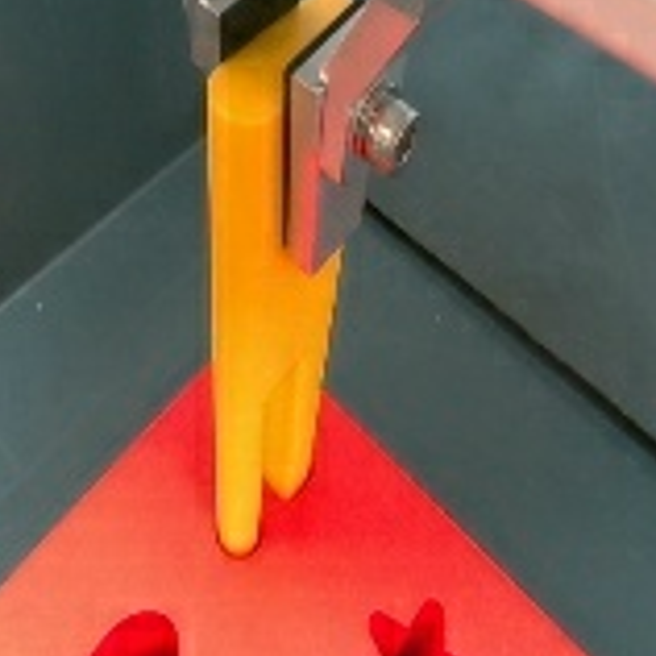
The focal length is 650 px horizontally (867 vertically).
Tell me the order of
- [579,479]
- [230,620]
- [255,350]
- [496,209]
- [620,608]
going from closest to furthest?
1. [255,350]
2. [230,620]
3. [620,608]
4. [579,479]
5. [496,209]

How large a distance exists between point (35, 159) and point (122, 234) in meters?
0.058

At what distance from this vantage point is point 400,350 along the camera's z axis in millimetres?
338

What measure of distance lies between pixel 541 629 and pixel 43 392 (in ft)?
0.748

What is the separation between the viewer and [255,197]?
0.134m

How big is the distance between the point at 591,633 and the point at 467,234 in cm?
15.6

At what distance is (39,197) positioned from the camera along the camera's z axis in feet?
1.058

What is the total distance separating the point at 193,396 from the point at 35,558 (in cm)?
7.3

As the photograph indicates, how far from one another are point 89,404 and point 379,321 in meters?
0.151

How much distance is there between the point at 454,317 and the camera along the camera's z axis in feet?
1.160

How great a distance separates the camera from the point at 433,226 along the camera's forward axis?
36.3 cm

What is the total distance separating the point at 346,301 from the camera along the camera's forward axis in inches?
13.79

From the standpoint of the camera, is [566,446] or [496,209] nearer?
[566,446]

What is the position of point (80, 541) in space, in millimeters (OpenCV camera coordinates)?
(-87, 57, 219)

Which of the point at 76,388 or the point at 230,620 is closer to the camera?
the point at 230,620

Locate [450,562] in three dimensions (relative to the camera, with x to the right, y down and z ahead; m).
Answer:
(0.042, 0.062, 0.234)

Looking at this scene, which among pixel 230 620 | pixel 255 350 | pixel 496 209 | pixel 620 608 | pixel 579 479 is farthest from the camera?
pixel 496 209

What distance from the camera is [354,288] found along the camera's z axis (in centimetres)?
35.5

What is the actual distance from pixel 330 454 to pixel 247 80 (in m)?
0.144

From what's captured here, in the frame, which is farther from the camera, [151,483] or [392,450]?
[392,450]

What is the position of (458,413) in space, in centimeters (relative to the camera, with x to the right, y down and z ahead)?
(6.3, 3.1, 32.4)

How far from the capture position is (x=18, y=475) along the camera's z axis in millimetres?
279

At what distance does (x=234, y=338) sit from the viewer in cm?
16.0
